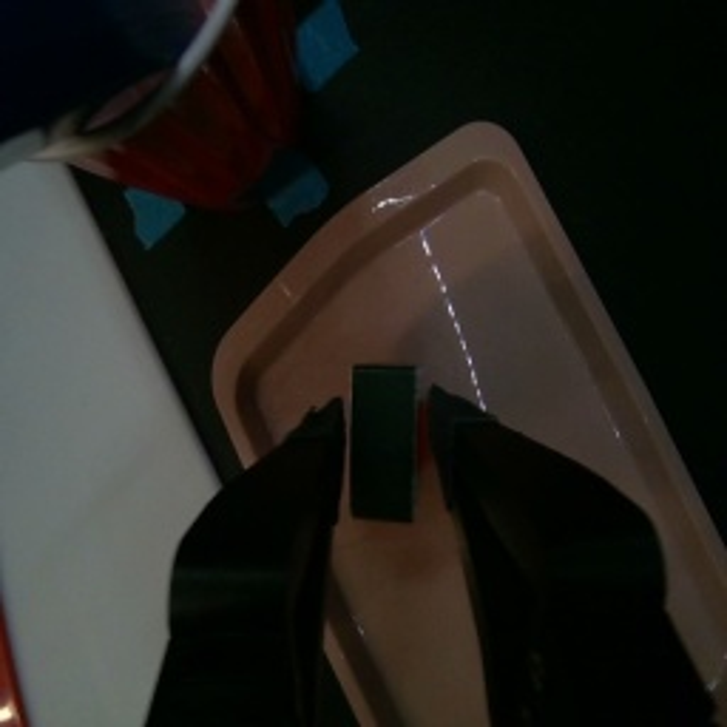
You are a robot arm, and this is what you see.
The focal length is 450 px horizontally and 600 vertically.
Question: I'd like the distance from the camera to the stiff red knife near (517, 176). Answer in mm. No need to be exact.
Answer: No stiff red knife in view, so I can't say.

